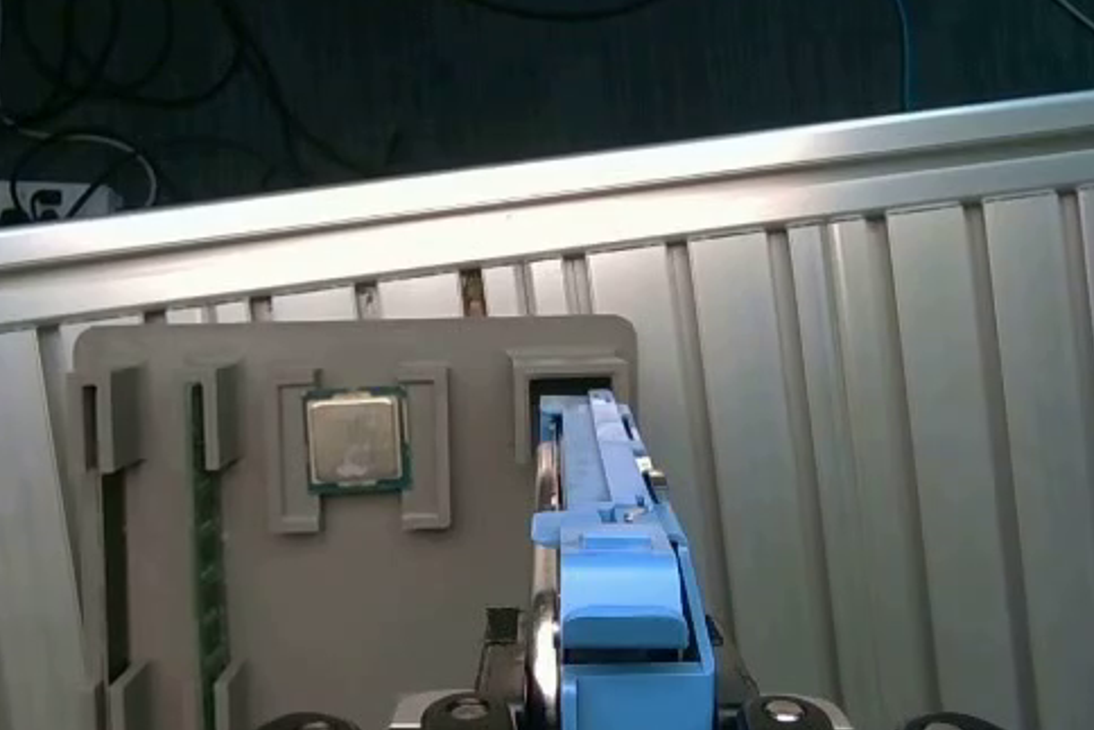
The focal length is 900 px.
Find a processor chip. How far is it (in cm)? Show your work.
Location: (356, 439)
Opposite edges: (354, 388), (360, 490)
Apparent span = sqrt((360 - 354)^2 + (490 - 388)^2) = 102 px
Physical span ≈ 3.7 cm
Distance = focal length * physical span / apparent span = 900 * 3.7 / 102 = 32.6 cm
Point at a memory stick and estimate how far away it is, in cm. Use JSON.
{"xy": [204, 534], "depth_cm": 31.6}
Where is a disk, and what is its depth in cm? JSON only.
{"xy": [620, 627], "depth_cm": 11.5}
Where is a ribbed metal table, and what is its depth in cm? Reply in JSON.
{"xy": [921, 430], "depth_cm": 35.4}
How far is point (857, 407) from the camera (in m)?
0.352
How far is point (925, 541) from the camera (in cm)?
35.5
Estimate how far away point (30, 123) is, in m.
1.157
